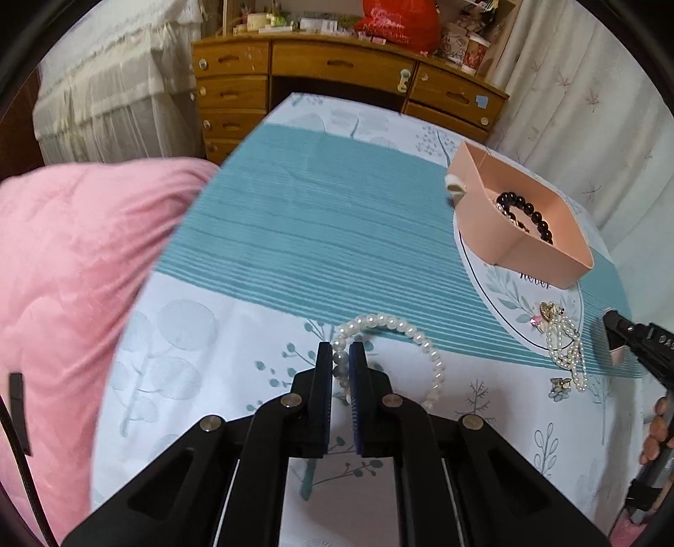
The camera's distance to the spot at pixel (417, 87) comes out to 65.6 cm.
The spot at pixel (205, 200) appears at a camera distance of 19.5 cm.
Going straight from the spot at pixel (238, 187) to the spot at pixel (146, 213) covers 26.4 cm.
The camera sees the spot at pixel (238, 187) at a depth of 20.7 cm.
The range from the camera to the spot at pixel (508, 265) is 20.1 cm.
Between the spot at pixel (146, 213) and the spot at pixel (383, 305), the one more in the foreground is the spot at pixel (383, 305).
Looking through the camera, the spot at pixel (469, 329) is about 16.8 cm away.
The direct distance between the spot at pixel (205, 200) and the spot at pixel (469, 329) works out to 23.5 cm.
